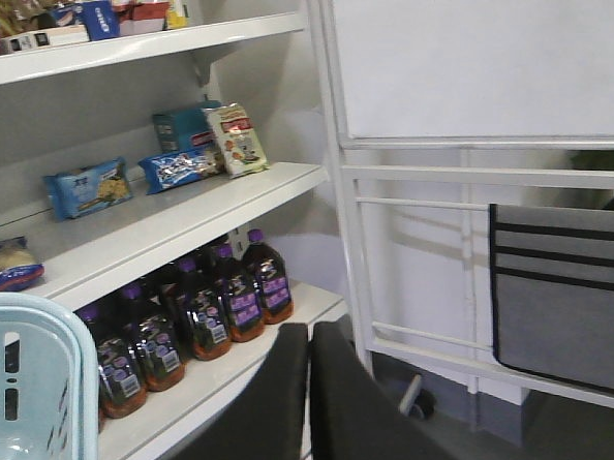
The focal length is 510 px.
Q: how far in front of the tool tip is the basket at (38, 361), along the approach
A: 17.8 cm from the fingertips.
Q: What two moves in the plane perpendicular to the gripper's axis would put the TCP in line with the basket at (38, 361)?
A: Move the gripper 17.1 cm to the left and 12.4 cm down.
